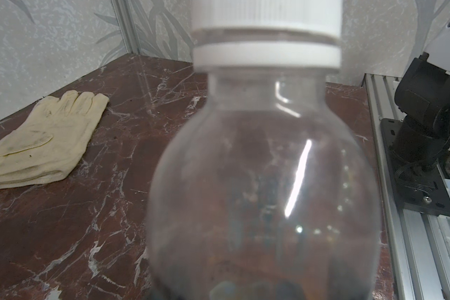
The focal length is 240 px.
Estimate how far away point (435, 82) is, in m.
0.297
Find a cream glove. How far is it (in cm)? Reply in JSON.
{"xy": [36, 155], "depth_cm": 38.6}
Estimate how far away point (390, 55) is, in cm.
61.3
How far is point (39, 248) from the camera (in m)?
0.280
